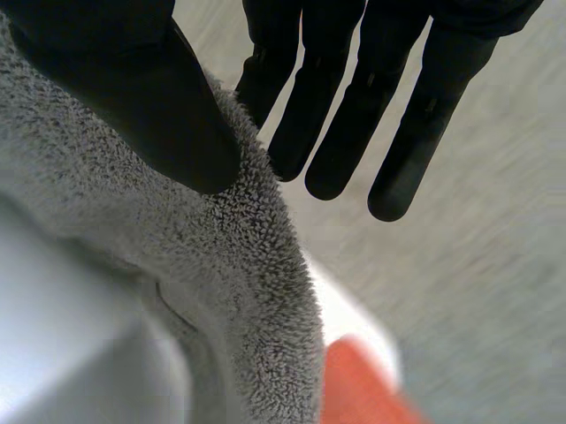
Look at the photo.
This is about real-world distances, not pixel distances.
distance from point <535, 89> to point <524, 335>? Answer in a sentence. I'd say 39.9 centimeters.
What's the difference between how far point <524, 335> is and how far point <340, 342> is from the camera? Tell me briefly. Approximately 16.9 centimeters.
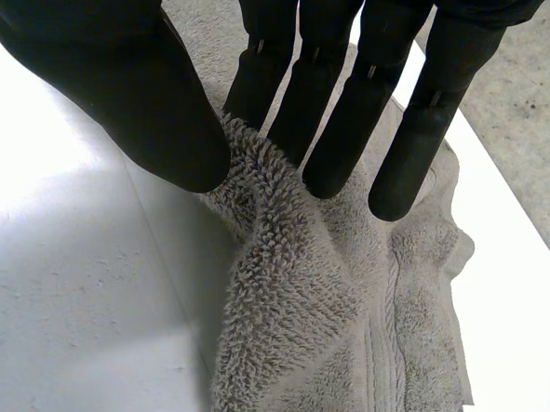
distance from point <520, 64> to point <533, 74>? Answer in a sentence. I'd say 2.3 centimeters.
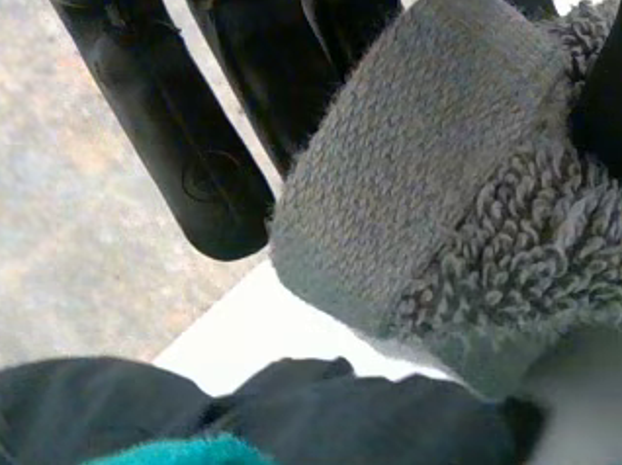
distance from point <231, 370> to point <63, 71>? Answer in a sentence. I'd say 25.5 centimeters.
